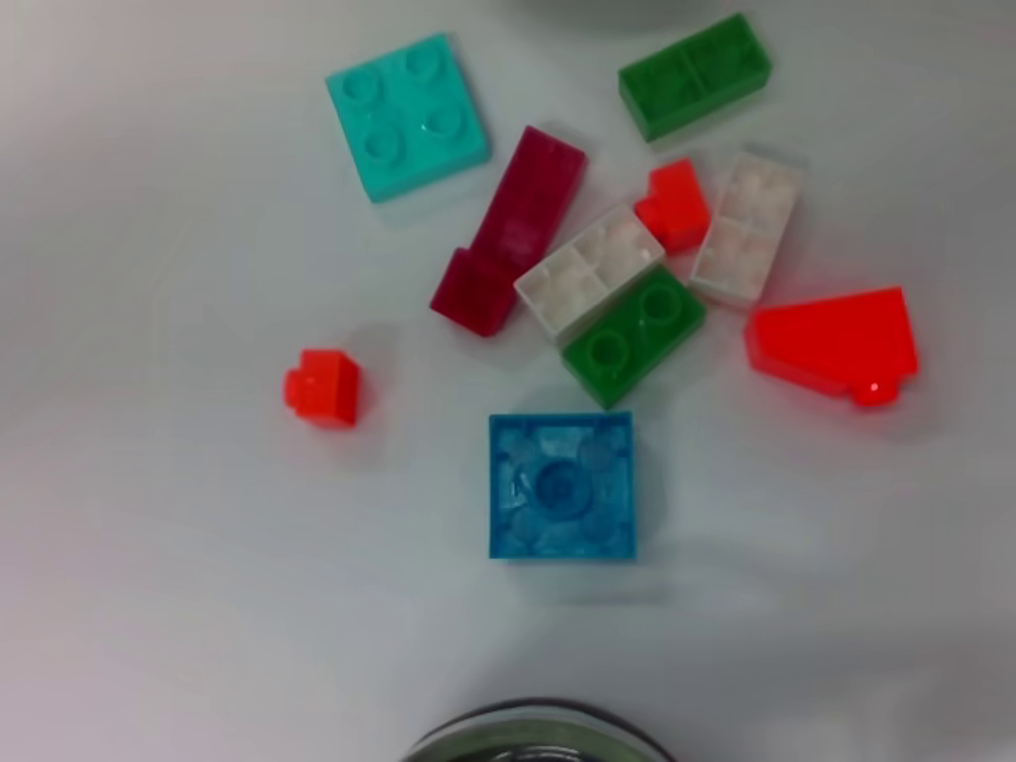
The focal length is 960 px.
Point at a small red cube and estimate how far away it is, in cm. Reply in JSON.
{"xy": [321, 386], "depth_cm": 21.4}
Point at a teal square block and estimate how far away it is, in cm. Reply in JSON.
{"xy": [408, 116], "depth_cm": 23.1}
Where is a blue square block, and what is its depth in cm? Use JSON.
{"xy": [564, 484], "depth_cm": 20.9}
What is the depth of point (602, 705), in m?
0.21
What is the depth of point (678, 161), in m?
0.23
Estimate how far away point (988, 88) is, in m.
0.23
